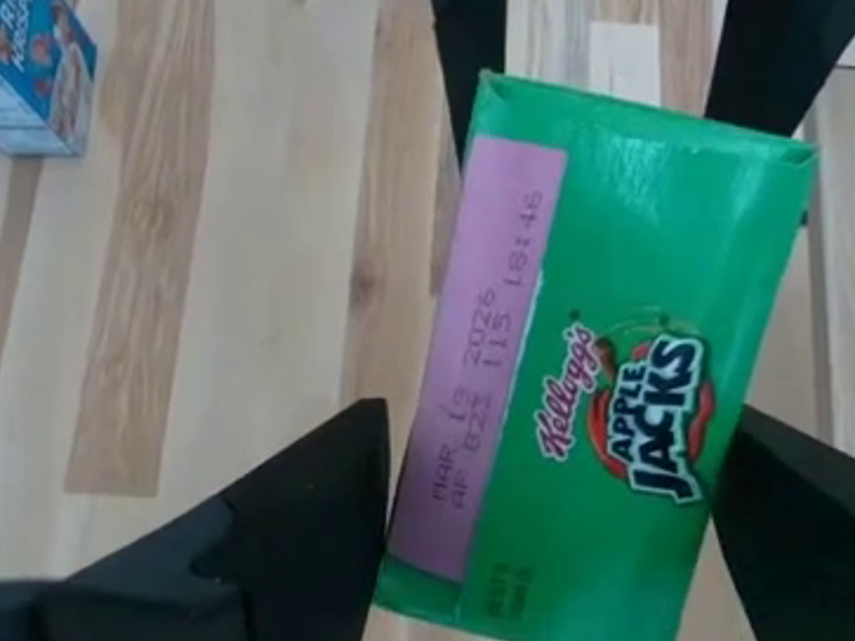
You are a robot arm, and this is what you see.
The length of the pink date strip located at 514,170 is about 5.4 cm.
The real width of the pink date strip located at 514,170 is roughly 1.0 cm.
In this image, the depth of the pink date strip located at 514,170 is roughly 9.1 cm.
From the lens, the green cereal box located at 630,201 is about 9.0 cm away.
